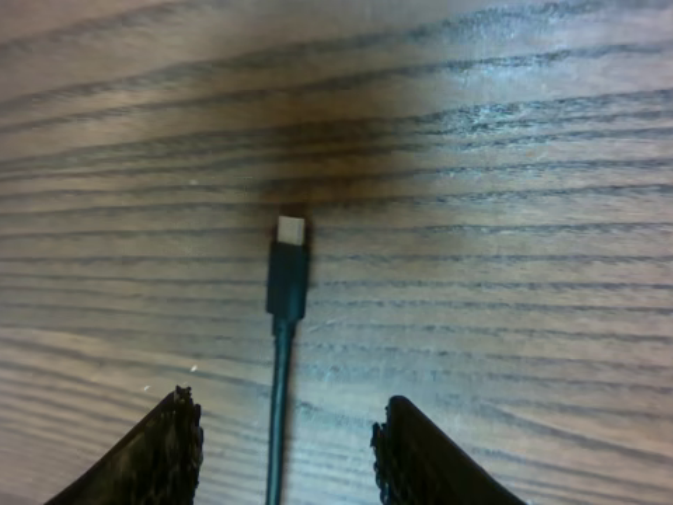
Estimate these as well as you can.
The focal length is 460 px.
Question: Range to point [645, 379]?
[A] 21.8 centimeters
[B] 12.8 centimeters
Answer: B

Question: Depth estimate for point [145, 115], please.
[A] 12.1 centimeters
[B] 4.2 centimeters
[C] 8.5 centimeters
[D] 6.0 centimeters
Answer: A

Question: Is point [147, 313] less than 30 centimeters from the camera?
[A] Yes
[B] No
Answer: A

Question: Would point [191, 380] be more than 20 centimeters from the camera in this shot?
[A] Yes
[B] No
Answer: B

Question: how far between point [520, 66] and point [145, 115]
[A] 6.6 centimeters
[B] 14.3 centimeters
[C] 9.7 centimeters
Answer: C

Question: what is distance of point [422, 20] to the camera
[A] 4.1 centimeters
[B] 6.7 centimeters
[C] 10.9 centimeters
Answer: C

